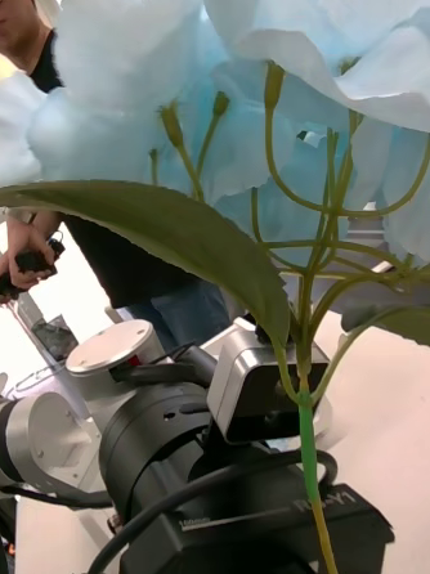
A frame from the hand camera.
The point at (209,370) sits 34.8cm from the camera.
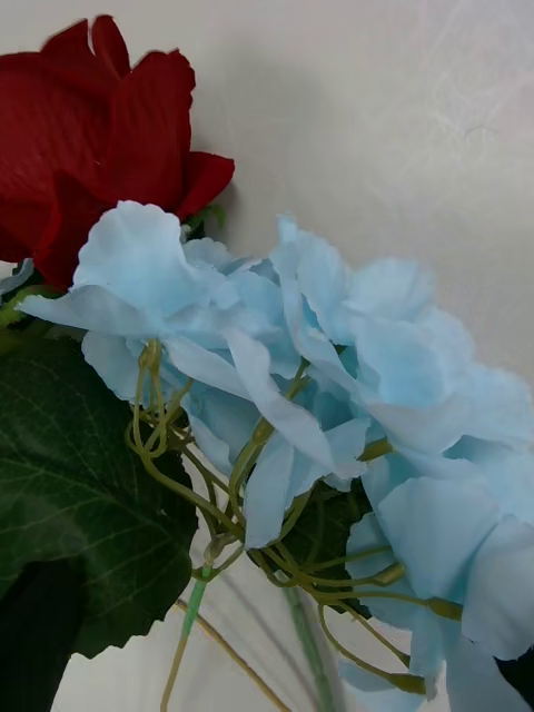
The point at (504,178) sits 14.4cm from the camera.
